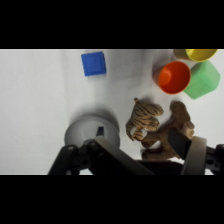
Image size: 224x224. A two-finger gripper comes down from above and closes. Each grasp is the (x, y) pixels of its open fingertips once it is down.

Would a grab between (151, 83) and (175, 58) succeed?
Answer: Yes

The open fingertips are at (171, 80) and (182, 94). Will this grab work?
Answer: Yes

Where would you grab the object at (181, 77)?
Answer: [[163, 93], [174, 60]]

